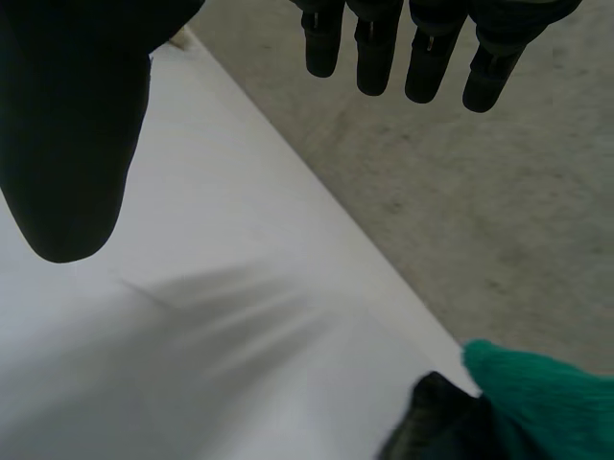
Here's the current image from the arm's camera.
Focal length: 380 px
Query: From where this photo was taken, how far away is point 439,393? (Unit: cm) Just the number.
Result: 33.4
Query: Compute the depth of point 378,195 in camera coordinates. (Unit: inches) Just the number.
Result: 26.8
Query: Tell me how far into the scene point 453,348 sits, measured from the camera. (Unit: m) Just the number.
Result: 0.590
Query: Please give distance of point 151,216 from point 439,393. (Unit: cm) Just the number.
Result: 28.7
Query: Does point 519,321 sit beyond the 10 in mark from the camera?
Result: Yes.
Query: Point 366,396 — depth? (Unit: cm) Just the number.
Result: 31.9
